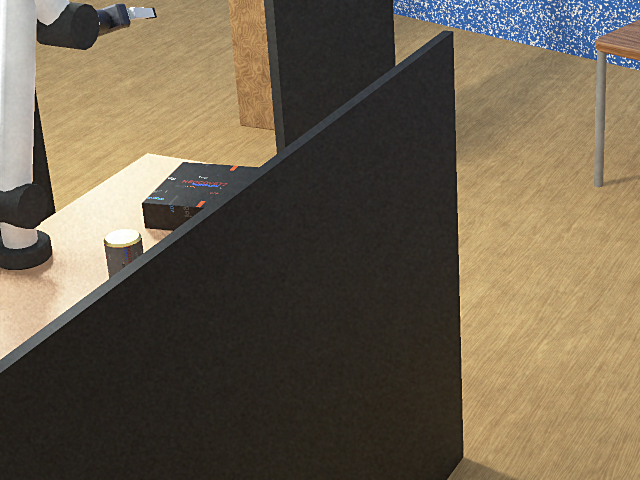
In camera coordinates, the surface at (302, 355) has a depth of 2.3m.
The z-distance from the camera to the surface at (229, 240) is 2.0m.
When the surface at (627, 165) and the surface at (31, 138) are compared by distance to the camera, the closer is the surface at (31, 138).
Measured from the camera, the surface at (13, 238) is 2.6m away.
The scene depth at the surface at (83, 24) is 2.6m.
The distance of the surface at (13, 238) from the surface at (229, 240) is about 0.7m.
The estimated distance from the surface at (627, 165) to the surface at (302, 355) is 2.4m.
The surface at (147, 227) sits 2.7m from the camera.
